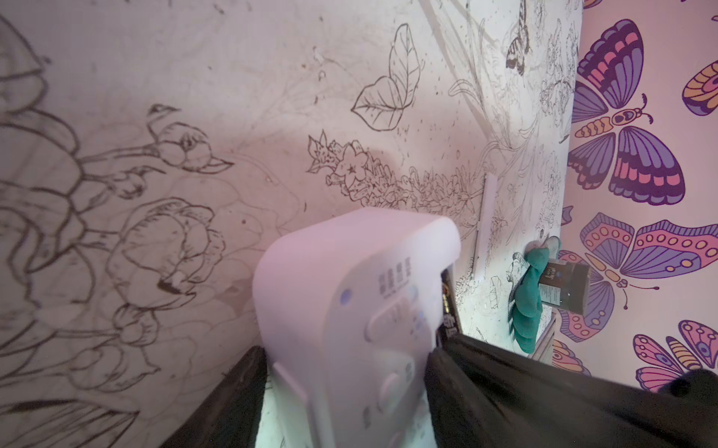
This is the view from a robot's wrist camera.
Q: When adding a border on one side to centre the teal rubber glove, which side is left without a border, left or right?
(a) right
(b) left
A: (b)
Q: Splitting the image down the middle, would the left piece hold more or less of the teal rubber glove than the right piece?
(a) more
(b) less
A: (b)
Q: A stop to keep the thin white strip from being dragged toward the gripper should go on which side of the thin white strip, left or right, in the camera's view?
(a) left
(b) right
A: (a)
